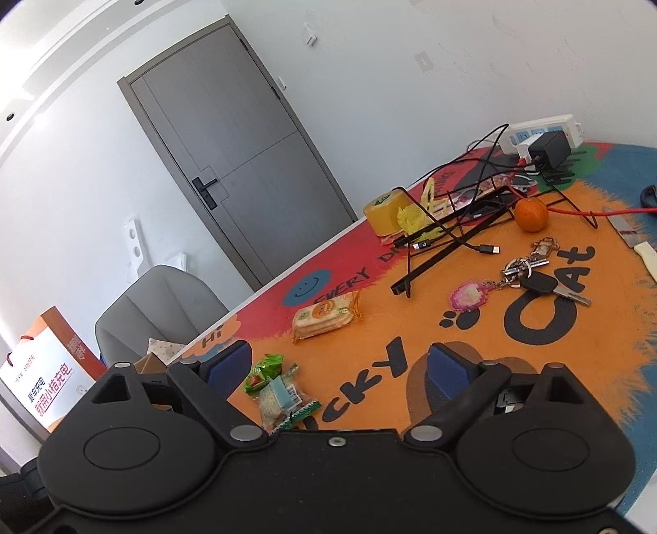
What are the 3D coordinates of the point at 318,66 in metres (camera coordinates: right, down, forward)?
(-0.084, -0.901, 1.138)

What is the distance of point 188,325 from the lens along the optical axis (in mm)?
987

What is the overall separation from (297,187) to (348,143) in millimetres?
608

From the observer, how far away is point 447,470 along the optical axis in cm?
4.5

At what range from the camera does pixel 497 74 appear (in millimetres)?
496

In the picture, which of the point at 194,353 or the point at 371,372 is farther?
the point at 194,353

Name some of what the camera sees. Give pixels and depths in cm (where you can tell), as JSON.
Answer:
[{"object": "teal-label pack", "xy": [281, 397], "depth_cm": 27.4}, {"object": "green packet", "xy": [265, 372], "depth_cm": 32.7}, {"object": "cracker pack", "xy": [325, 316], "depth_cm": 35.3}, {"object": "tangerine", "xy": [531, 215], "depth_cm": 28.7}, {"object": "power strip", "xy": [542, 133]}, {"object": "knife", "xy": [632, 240]}]

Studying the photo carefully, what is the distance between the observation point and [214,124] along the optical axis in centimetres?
168.1

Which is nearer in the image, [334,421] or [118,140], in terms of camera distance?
[334,421]

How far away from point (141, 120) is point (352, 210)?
1.59 meters

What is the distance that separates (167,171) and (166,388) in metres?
2.00

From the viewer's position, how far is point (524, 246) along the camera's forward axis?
0.29 meters

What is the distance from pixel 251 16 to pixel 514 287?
188.1 cm

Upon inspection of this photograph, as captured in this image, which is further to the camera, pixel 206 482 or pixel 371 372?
pixel 371 372

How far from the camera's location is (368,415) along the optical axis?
234mm

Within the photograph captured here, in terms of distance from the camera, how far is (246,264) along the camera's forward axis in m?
1.99

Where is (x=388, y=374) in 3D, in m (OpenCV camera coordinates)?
(0.046, 0.093, 0.262)

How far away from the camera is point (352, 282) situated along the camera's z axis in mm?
439
